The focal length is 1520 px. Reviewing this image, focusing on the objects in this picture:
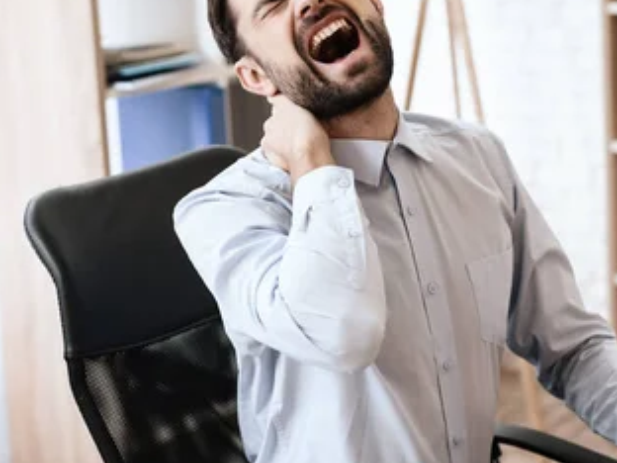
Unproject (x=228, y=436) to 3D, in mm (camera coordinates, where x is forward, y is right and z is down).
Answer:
(2105, -110, 282)

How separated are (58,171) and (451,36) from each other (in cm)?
112

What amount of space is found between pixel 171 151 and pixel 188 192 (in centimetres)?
150

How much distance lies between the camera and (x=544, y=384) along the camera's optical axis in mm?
2143

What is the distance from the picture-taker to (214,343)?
6.98 feet

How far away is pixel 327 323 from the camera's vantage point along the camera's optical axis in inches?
69.2

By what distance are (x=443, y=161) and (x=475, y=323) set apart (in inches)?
9.1

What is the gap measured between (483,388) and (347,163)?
0.35 metres

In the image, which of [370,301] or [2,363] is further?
[2,363]

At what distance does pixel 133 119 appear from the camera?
3577 millimetres

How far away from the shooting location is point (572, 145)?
4.48 meters

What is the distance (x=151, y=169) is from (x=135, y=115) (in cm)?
145

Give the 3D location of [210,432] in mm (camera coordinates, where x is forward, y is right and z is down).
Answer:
(2081, -133, 273)

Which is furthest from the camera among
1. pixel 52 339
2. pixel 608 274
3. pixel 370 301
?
pixel 608 274

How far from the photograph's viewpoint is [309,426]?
1.91 metres

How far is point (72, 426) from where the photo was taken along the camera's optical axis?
3306 millimetres

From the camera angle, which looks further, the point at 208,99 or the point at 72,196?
the point at 208,99

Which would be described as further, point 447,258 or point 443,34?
point 443,34

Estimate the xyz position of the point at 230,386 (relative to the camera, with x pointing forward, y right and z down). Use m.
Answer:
(2.12, -0.11, 0.22)

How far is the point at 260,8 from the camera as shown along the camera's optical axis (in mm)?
1945

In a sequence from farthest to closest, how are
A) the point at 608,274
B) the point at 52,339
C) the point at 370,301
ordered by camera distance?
the point at 608,274, the point at 52,339, the point at 370,301

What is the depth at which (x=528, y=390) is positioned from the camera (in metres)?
4.05

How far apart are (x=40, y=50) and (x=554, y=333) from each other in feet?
4.89
